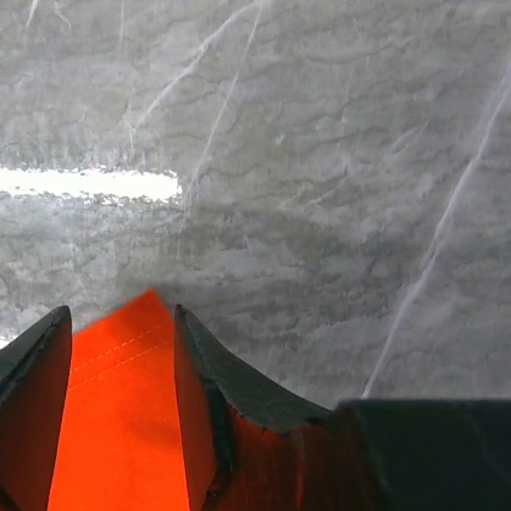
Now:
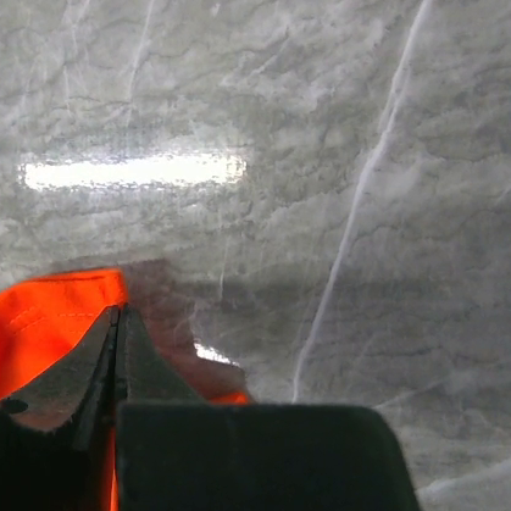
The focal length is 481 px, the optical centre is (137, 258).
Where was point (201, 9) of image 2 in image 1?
[266, 137]
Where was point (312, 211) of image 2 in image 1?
[354, 331]
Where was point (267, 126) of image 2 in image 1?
[319, 251]
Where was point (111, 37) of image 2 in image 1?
[171, 147]
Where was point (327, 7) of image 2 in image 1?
[384, 156]
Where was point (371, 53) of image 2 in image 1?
[420, 201]
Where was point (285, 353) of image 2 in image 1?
hidden
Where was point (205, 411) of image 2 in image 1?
on the gripper
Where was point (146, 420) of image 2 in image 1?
on the gripper
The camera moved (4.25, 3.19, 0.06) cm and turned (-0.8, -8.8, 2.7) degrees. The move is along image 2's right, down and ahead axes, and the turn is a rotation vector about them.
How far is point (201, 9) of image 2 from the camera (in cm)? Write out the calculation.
Match in image 1: (266, 137)
Lens distortion: small
Corrected for the turn = (266, 137) rotated by (0.8, 8.8, -2.7) degrees = (343, 115)
Disparity in x = 343 - 201 = 142 px
Pixels from centre = 343 - 137 = 206 px
Depth = (focal length · move right - pixels from centre · move ahead) / disparity = (481 · 4.25 - 206 · 0.06) / 142 = (2044.25 - 12.36) / 142 = 2031.89 / 142 = 14.3 cm
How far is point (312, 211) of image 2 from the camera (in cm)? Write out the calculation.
Match in image 1: (354, 331)
Lens distortion: small
Corrected for the turn = (354, 331) rotated by (0.8, 8.8, -2.7) degrees = (453, 317)
Disparity in x = 453 - 312 = 141 px
Pixels from centre = 453 - 137 = 316 px
Depth = (focal length · move right - pixels from centre · move ahead) / disparity = (481 · 4.25 - 316 · 0.06) / 141 = (2044.25 - 18.96) / 141 = 2025.29 / 141 = 14.4 cm
